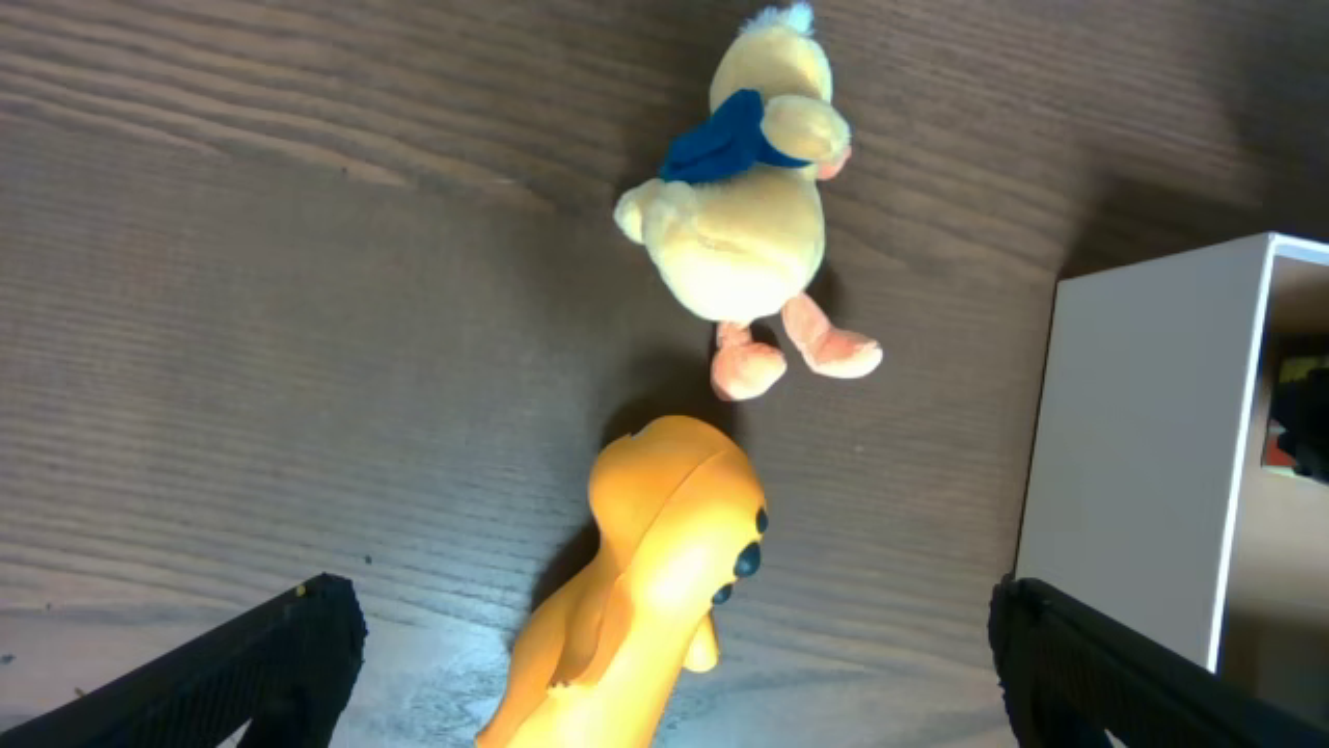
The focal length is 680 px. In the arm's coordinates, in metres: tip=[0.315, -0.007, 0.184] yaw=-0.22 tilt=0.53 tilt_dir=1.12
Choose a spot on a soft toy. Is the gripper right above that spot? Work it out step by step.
Soft toy: pixel (727, 225)
Where the gripper would land: (610, 493)
Gap right in the image ≈ 0.038 m
Gap up in the image ≈ 0.095 m
Image right, in the arm's axes = (cos(yaw), sin(yaw)) = (cos(-0.22), sin(-0.22)) = (0.976, -0.218)
Image up, in the arm's axes = (-sin(yaw), cos(yaw)) = (0.218, 0.976)
Move = gap right × image right + gap up × image up = 0.038 × (0.976, -0.218) + 0.095 × (0.218, 0.976) = (0.058, 0.084) m
Target = tip + move = (0.315, -0.007) + (0.058, 0.084) = (0.373, 0.077) m
Length of the move = √(0.058² + 0.084²) = 0.102 m
Lined up (within 0.02 m)? 0.102 ≥ 0.02, so no
